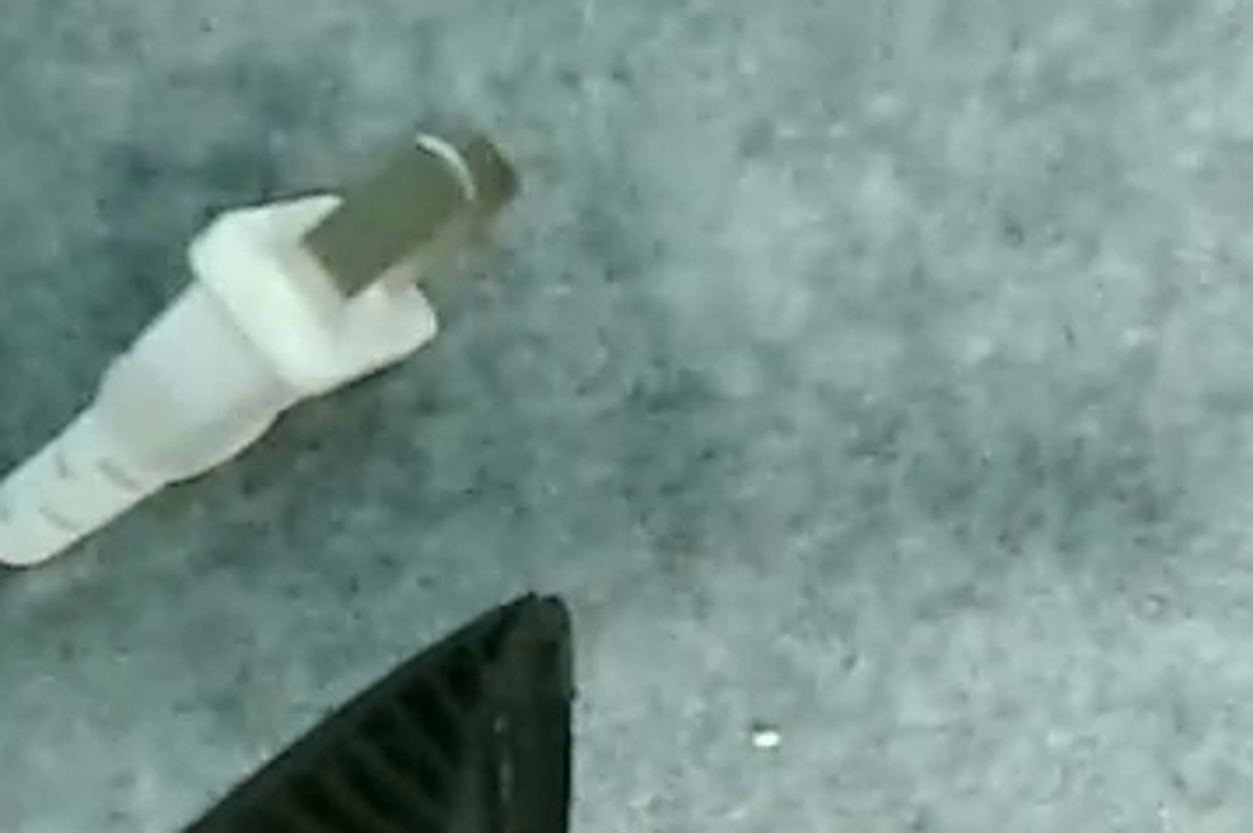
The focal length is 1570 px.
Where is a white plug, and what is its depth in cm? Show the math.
Position in the image: (306, 302)
Edge pixels: (189, 255), (279, 413)
Size in the image = √((279 - 189)² + (413 - 255)²) = 182 px
True size ≈ 1.3 cm
Depth = focal length · true size / size in the image = 1570 · 1.3 / 182 = 11.2 cm
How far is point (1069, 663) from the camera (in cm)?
14.3
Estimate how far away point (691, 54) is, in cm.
12.8
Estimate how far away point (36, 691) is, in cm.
14.0
